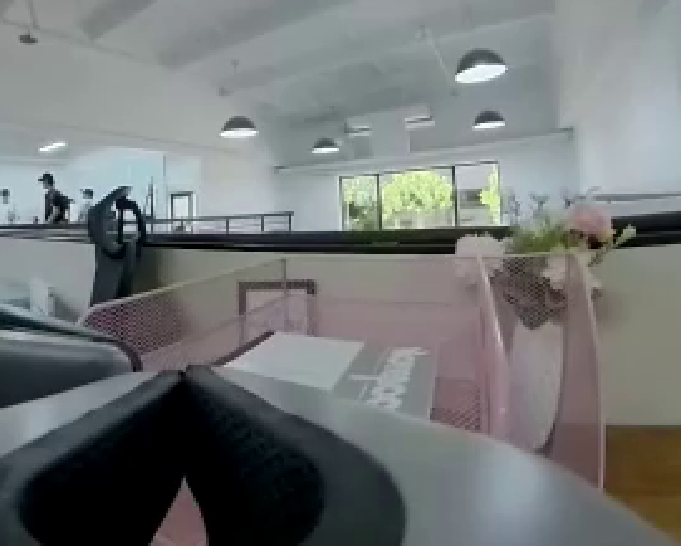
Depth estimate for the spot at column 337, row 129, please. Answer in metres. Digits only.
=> 5.91
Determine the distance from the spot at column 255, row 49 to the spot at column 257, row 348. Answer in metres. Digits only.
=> 5.34
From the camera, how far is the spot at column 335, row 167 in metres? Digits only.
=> 5.99
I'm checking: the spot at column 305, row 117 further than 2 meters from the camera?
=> yes
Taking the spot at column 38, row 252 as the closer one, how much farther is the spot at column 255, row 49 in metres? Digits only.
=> 3.33
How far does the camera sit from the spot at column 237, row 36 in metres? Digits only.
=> 4.16
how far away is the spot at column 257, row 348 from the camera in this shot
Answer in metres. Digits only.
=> 0.29
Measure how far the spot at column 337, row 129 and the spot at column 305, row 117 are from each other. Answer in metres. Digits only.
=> 0.57
